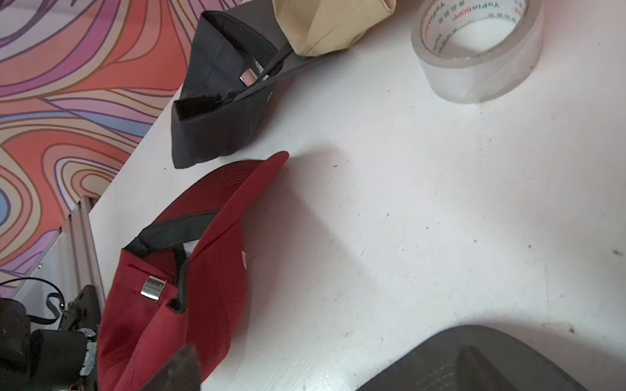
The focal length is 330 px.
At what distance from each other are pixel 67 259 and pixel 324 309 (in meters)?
0.526

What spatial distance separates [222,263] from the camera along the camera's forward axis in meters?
0.276

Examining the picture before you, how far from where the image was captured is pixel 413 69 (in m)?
0.327

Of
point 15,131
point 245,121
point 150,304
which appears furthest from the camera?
point 15,131

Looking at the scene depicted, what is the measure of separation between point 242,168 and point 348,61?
0.171m

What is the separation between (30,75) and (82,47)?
0.275ft

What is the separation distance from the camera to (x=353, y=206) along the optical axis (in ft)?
1.027

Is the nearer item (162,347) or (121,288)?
(162,347)

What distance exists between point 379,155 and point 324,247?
0.320 ft

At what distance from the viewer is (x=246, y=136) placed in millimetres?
414

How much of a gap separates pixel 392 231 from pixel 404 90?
0.137 m

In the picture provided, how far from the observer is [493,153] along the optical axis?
0.836 ft

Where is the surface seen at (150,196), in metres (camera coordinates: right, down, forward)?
(-0.248, 0.001, 0.524)

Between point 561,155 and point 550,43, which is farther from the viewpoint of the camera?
point 550,43

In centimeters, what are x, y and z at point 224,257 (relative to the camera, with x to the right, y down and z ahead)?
(-7.3, 4.7, 28.1)

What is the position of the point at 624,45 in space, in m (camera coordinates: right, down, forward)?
(0.231, -0.104, 0.226)

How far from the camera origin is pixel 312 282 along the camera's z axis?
0.311m

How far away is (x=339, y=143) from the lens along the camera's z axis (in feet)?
1.142

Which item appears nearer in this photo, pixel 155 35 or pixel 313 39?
pixel 313 39

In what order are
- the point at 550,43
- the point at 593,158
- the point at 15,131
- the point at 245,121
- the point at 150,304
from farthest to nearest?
the point at 15,131 > the point at 245,121 > the point at 150,304 > the point at 550,43 > the point at 593,158

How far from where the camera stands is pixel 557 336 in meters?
0.199

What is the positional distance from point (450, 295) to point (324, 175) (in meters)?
0.163

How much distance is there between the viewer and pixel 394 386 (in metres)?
0.230
